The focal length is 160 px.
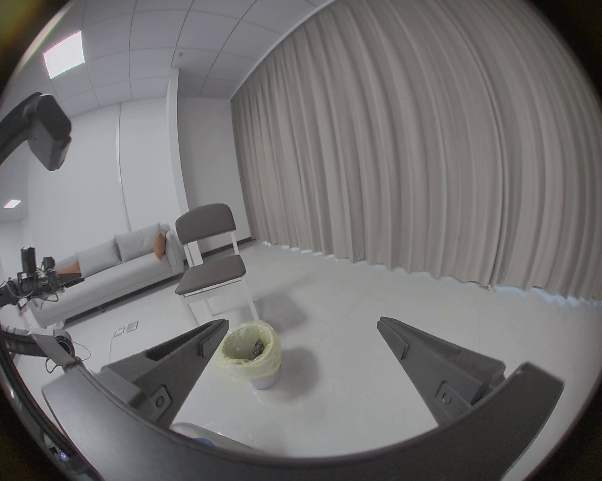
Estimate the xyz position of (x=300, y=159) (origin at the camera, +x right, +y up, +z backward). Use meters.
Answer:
(-0.001, 0.826, -1.549)

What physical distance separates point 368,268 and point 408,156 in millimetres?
1040

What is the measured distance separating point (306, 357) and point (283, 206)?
1.586 metres

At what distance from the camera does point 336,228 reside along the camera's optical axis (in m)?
1.579

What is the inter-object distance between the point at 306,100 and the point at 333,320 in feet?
6.308

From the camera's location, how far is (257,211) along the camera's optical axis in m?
2.270

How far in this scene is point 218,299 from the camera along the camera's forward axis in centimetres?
134.0

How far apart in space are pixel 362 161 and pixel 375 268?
38.59 inches

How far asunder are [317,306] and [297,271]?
625 millimetres

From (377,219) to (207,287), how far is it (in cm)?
132.3

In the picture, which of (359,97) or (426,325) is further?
(359,97)

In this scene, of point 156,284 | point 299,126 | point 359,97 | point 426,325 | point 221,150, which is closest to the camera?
point 426,325

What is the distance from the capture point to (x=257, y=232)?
7.887ft

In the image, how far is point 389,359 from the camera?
0.594 metres

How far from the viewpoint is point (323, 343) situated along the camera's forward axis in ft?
2.533

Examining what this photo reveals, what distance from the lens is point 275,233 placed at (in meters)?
2.196

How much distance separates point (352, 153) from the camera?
48.91 inches

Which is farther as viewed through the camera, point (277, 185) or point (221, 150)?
point (221, 150)

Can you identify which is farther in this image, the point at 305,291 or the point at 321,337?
the point at 305,291

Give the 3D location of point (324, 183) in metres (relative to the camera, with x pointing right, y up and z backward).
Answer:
(0.230, 0.552, -1.514)

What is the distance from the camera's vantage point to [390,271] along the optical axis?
1.369 meters

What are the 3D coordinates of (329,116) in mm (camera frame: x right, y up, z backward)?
(258, 1126, -1239)

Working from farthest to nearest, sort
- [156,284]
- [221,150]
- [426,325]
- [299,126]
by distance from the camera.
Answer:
1. [221,150]
2. [156,284]
3. [299,126]
4. [426,325]
